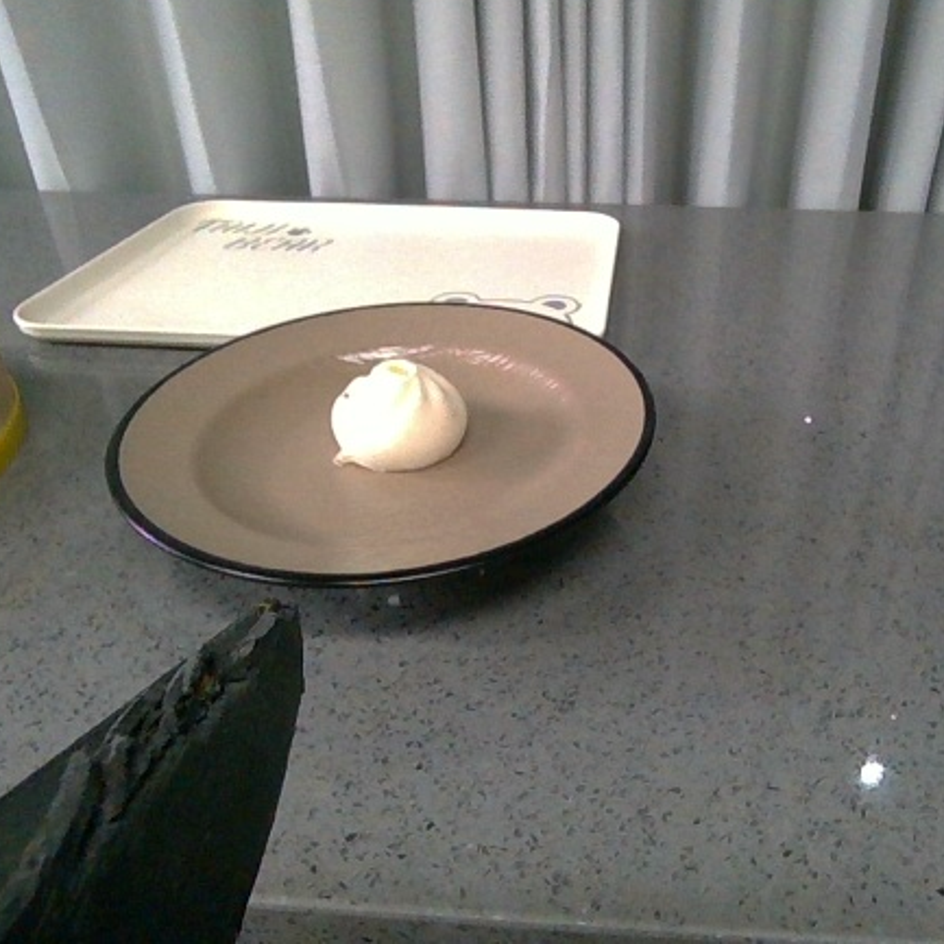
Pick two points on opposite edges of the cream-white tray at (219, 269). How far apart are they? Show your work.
Physical span ~ 38.3 cm
Edges: (70, 273), (611, 273)
Span in pixels = 611 - 70 = 541 px
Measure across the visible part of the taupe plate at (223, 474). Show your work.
Physical span ~ 21.5 cm
Edges: (107, 468), (652, 420)
Span in pixels = sqrt((652 - 107)**2 + (468 - 420)**2) = 547 px
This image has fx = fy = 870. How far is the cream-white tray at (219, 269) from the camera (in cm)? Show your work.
Depth = focal length * physical span / span in pixels = 870 * 38.3 / 541 = 61.6 cm
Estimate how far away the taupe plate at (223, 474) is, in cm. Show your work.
Depth = focal length * physical span / span in pixels = 870 * 21.5 / 547 = 34.2 cm
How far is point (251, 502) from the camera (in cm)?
35.0
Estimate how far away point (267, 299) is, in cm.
60.3
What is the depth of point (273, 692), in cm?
9.3
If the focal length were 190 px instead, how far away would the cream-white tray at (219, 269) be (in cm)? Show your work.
Depth = focal length * physical span / span in pixels = 190 * 38.3 / 541 = 13.5 cm
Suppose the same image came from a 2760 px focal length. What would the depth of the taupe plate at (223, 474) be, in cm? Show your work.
Depth = focal length * physical span / span in pixels = 2760 * 21.5 / 547 = 108.5 cm
